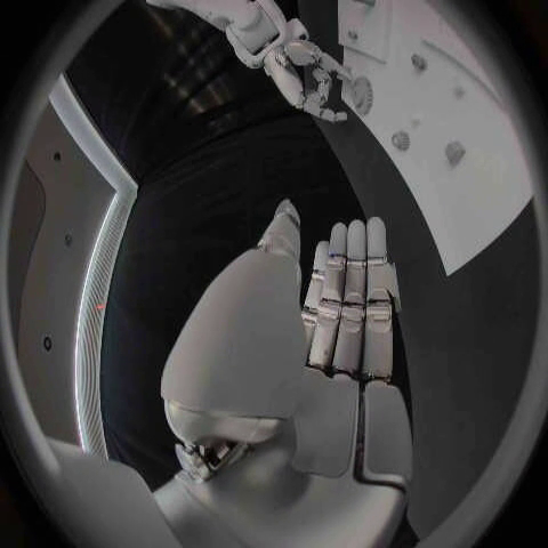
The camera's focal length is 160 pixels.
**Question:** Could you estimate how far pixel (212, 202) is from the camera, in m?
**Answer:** Pixel (212, 202) lies at roughly 0.930 m from the camera.

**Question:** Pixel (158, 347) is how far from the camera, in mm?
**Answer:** The z-distance from the camera to pixel (158, 347) is 644 mm.

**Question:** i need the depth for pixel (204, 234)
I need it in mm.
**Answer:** Pixel (204, 234) lies at roughly 837 mm from the camera.

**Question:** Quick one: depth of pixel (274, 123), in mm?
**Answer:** The distance from the camera to pixel (274, 123) is 1218 mm.

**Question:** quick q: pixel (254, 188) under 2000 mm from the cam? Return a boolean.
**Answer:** true

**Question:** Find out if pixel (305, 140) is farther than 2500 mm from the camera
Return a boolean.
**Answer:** false

